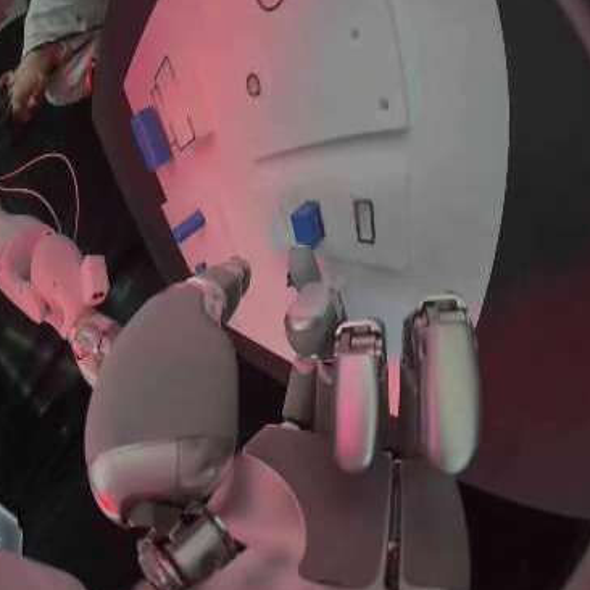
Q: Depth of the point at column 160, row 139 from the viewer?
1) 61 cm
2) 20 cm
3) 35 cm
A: 2) 20 cm
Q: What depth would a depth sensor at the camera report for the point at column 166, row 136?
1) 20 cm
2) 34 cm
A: 1) 20 cm
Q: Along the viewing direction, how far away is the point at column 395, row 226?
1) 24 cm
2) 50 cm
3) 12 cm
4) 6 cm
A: 3) 12 cm
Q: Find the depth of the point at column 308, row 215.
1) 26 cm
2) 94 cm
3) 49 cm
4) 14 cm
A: 4) 14 cm
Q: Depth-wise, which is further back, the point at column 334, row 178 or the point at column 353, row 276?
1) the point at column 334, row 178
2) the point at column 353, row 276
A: 2) the point at column 353, row 276
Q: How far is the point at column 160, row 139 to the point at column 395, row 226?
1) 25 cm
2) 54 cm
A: 1) 25 cm
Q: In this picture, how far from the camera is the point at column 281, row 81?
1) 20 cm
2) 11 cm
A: 2) 11 cm
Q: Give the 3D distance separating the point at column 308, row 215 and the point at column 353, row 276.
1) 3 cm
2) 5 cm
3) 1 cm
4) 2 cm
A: 2) 5 cm
